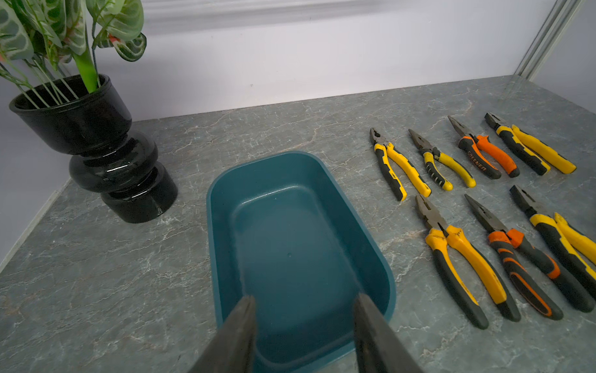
### camera to point (124, 36) distance pls
Measure in meters. Leave out the unit.
0.277

### camera to point (220, 110) distance pls
Measure in meters. Leave out the unit.
0.592

### camera to point (424, 315) distance pls
Measure in meters. Leave out the unit.
0.244

### camera to point (444, 37) distance pls
Measure in meters. Leave out the unit.
0.542

### camera to point (173, 259) distance pls
Measure in meters. Leave out the unit.
0.305

### camera to point (364, 50) distance pls
Measure in meters. Leave out the unit.
0.541

